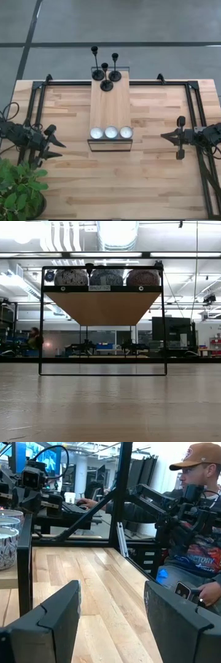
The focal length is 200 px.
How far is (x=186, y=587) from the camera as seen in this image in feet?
1.46

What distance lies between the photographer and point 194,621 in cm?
6.6

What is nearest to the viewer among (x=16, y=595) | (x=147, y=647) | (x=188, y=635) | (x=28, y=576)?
(x=188, y=635)

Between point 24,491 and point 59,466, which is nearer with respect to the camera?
point 24,491

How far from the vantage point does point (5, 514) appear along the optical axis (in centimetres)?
31.2

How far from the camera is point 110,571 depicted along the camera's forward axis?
0.60 m

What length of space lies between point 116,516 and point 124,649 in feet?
1.84

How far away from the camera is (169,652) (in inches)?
3.14

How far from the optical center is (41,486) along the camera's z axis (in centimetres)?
52.6

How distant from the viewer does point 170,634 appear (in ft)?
0.26

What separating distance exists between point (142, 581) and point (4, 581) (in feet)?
1.41

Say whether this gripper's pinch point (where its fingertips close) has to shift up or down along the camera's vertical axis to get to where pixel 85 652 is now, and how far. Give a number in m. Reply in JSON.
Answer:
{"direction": "down", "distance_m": 0.134}

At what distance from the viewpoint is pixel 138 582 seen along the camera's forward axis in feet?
1.82

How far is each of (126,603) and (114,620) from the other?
0.231ft

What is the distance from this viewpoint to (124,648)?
0.32 meters

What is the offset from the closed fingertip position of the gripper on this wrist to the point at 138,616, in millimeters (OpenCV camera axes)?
(55, 110, 301)

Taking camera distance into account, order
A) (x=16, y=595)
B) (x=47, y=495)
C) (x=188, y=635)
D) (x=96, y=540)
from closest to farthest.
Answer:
(x=188, y=635) < (x=16, y=595) < (x=47, y=495) < (x=96, y=540)

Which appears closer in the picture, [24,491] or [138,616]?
[138,616]

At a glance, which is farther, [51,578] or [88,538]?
[88,538]

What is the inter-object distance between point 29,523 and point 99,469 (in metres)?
3.42

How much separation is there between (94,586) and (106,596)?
5.2 centimetres

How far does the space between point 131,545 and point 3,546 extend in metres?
0.69

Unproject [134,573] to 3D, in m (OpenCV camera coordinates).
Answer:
(0.070, 0.062, 0.610)

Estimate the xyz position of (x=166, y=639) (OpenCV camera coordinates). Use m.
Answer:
(0.022, 0.035, 0.081)

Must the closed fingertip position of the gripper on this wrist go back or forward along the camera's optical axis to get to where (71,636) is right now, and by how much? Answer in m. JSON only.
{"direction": "back", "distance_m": 0.026}

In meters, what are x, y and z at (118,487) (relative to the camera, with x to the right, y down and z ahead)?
(0.027, -0.243, 0.752)

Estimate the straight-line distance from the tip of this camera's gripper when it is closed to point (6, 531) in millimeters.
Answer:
176
